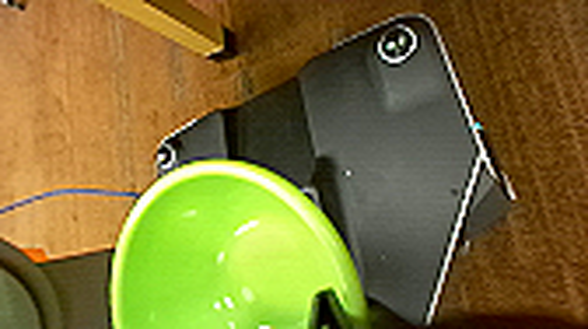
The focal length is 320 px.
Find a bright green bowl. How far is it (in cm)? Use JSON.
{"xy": [232, 250], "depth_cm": 16.5}
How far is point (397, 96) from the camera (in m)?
0.45
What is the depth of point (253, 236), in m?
0.16
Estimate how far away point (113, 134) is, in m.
1.31
